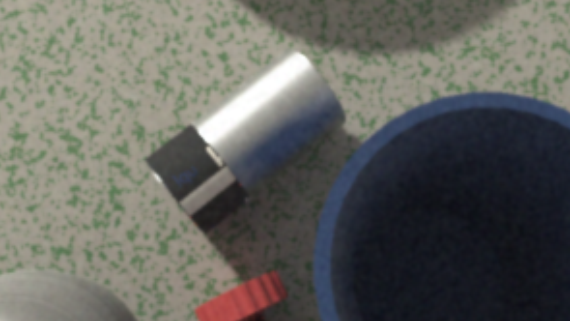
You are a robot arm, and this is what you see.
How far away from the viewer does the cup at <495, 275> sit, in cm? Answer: 22.0 centimetres.
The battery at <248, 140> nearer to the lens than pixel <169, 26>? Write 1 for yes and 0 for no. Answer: 1
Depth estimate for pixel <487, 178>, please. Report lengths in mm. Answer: 191 millimetres.
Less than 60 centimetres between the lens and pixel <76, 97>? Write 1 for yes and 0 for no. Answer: 1
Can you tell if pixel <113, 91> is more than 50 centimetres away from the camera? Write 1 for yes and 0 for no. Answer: 0
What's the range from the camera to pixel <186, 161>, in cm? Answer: 20.5 centimetres.
